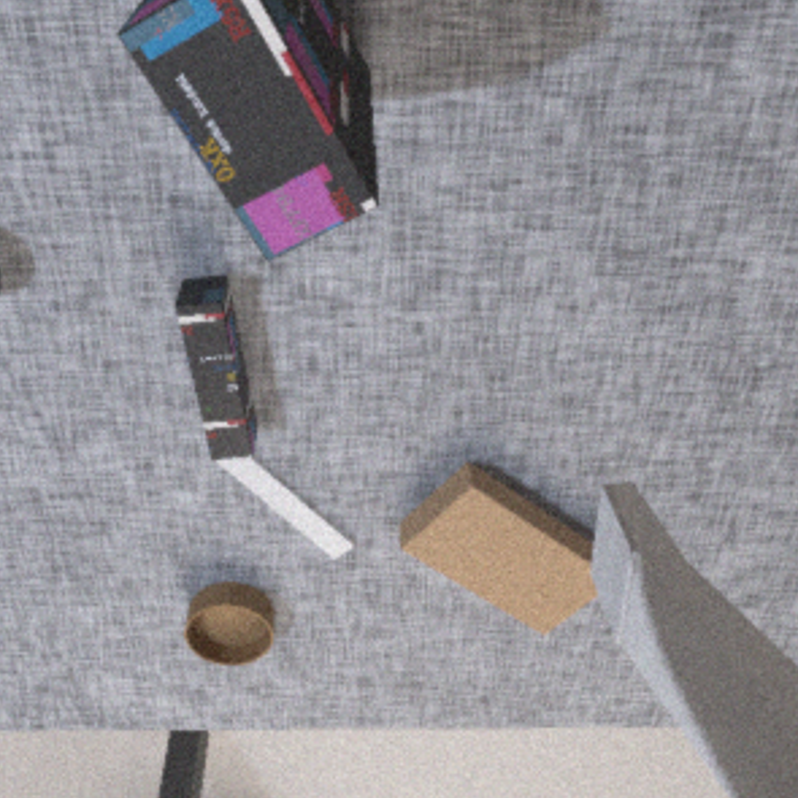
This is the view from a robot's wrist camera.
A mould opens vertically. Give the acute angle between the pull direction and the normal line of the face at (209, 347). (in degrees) about 0 deg
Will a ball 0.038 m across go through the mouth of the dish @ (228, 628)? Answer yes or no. yes
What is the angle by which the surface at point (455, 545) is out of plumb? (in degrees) about 90 deg
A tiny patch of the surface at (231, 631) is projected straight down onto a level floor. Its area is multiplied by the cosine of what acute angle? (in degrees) about 2 deg
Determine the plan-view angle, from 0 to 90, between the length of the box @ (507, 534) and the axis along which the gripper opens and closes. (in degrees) about 39 deg
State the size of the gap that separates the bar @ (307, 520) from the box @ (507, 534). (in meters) about 0.033 m
